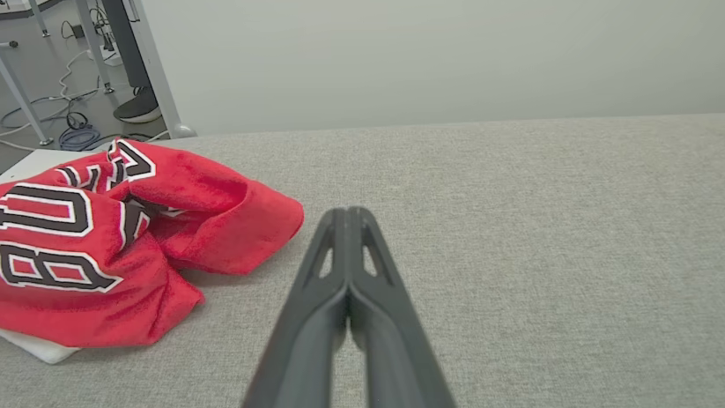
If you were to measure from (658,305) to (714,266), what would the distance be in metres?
0.057

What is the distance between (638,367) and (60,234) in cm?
31.0

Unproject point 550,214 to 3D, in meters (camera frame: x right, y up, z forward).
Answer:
(0.137, -0.007, 0.324)

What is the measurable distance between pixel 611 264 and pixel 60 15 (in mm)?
3040

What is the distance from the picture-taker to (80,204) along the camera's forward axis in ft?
0.701

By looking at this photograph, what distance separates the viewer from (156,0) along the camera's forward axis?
0.593 metres

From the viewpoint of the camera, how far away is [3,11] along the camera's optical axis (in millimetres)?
2352

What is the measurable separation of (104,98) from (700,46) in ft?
5.382

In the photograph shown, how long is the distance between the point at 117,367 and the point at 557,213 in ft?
1.024

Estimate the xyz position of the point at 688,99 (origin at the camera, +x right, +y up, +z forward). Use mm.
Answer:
(490, 158, 663)

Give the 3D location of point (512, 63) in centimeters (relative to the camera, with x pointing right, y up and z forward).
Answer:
(21.8, 20.6, 63.7)

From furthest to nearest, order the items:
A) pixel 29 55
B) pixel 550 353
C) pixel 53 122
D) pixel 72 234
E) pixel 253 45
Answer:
pixel 29 55
pixel 53 122
pixel 253 45
pixel 550 353
pixel 72 234

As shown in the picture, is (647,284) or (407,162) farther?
(407,162)

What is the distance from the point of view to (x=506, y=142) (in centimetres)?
41.9

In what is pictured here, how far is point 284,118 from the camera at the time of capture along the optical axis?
28.01 inches

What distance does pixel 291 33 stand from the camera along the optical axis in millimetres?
618

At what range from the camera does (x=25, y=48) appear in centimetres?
197.4

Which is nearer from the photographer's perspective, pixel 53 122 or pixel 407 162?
pixel 407 162

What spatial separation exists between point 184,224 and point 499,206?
0.227 metres

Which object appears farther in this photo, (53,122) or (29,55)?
(29,55)

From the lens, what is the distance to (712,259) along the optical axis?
28.6 centimetres

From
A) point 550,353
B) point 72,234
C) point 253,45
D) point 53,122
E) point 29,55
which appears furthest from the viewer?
point 29,55

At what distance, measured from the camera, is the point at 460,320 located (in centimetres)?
25.8
